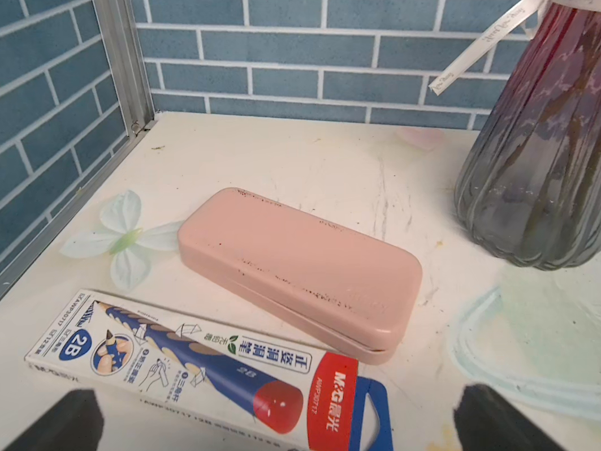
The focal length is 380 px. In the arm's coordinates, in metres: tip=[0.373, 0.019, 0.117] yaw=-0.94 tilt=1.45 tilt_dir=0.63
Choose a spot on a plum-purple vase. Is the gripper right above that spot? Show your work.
Plum-purple vase: at (599, 95)
Where the gripper would land: below the image
Error right in the image ≈ 0.175 m
Error up in the image ≈ 0.142 m
Image right, in the arm's axes = (cos(yaw), sin(yaw)) = (cos(-0.94), sin(-0.94)) = (0.590, -0.808)
Image up, in the arm's axes = (-sin(yaw), cos(yaw)) = (0.808, 0.590)
Move = error right · image right + error up · image up = 0.175 · (0.590, -0.808) + 0.142 · (0.808, 0.590) = (0.218, -0.058) m
New position = tip + move = (0.373, 0.019) + (0.218, -0.058) = (0.591, -0.039) m
Length of the move = √(0.218² + (-0.058)²) = 0.226 m
Lined up (within 0.02 m)? 0.226 ≥ 0.02, so no
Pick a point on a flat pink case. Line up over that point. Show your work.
Flat pink case: at (299, 265)
Where the gripper would land: below the image
Error right in the image ≈ 0.013 m
Error up in the image ≈ 0.120 m
Image right, in the arm's axes = (cos(yaw), sin(yaw)) = (cos(-0.94), sin(-0.94)) = (0.590, -0.808)
Image up, in the arm's axes = (-sin(yaw), cos(yaw)) = (0.808, 0.590)
Move = error right · image right + error up · image up = 0.013 · (0.590, -0.808) + 0.120 · (0.808, 0.590) = (0.105, 0.060) m
New position = tip + move = (0.373, 0.019) + (0.105, 0.060) = (0.478, 0.079) m
Length of the move = √(0.105² + 0.060²) = 0.121 m
Already lined up (within 0.02 m)? 0.121 ≥ 0.02, so no
